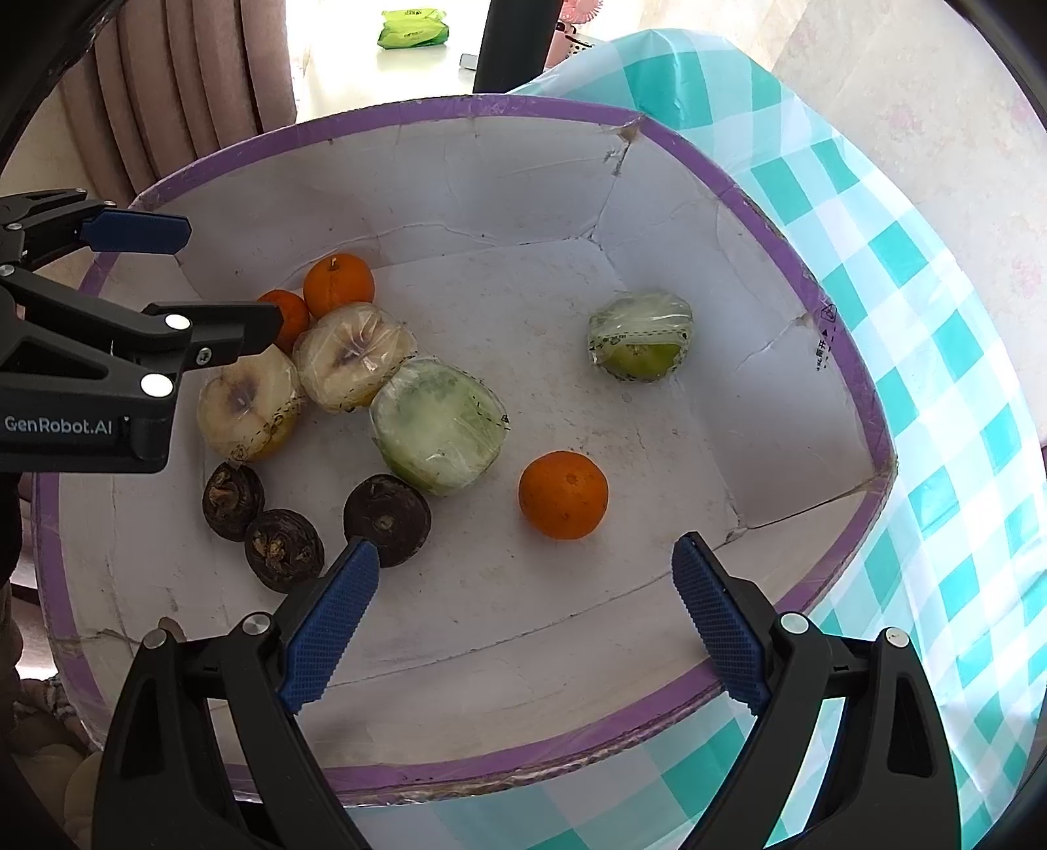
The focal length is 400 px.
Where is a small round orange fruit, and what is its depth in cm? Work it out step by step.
Pixel: (561, 494)
Endpoints: (531, 462), (596, 527)
Span in pixels = √((596 − 531)² + (527 − 462)²) = 92 px
Real span ≈ 4.2 cm
Distance = focal length × real span / span in pixels = 400 × 4.2 / 92 = 18.3 cm
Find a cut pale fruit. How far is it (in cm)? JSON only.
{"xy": [248, 408], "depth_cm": 16.2}
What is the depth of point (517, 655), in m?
0.150
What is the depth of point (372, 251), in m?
0.232
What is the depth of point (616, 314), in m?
0.219
